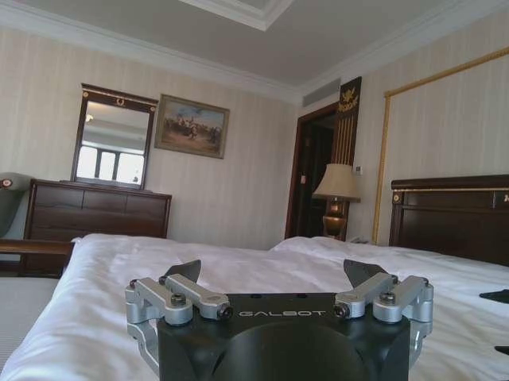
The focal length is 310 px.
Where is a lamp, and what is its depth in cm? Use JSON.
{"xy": [337, 191], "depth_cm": 271.1}
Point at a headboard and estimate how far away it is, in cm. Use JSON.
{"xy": [450, 215], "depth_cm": 207.1}
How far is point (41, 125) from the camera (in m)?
3.008
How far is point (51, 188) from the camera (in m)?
2.631
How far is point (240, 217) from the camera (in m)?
3.847
